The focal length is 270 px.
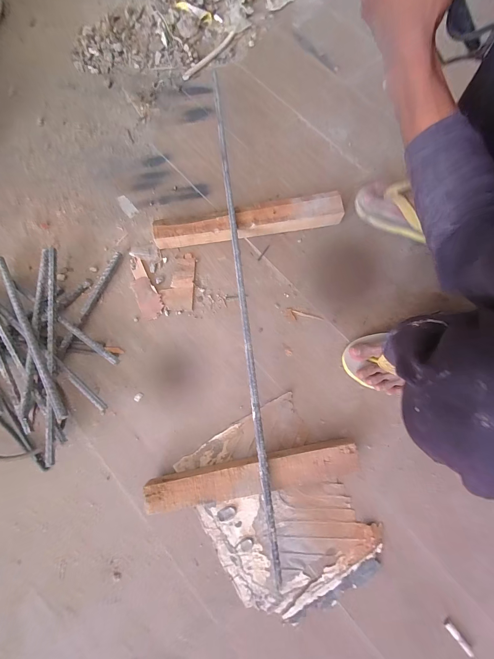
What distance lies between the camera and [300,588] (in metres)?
0.404

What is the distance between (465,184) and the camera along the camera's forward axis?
0.246 m

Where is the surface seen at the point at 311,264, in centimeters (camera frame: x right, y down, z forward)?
(12.6, -12.7, 53.3)

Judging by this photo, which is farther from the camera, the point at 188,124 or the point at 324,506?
the point at 188,124

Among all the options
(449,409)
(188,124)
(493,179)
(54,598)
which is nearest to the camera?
(449,409)

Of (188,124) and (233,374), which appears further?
(188,124)

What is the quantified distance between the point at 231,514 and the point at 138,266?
46.5 cm

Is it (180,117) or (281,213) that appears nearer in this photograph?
(281,213)

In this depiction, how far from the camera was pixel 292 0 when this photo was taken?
0.709 metres

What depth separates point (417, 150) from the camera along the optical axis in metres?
0.265

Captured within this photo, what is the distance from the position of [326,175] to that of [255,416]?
20.60 inches

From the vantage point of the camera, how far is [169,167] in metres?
0.591

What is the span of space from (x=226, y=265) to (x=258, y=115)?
15.16 inches

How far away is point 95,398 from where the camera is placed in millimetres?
447

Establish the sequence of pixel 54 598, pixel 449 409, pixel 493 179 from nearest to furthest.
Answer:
pixel 449 409
pixel 493 179
pixel 54 598

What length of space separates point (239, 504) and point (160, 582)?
0.527ft

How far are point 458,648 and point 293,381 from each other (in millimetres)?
429

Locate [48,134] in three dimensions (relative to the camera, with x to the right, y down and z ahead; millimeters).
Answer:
(-449, -440, 616)

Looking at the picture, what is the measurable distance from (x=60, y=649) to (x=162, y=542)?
19.2 cm

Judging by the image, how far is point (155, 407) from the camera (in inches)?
18.46

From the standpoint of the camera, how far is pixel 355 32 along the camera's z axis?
0.658 meters

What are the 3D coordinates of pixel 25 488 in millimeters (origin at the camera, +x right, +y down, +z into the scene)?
(-363, 261, 446)

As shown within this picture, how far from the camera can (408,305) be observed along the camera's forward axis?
50.8 cm
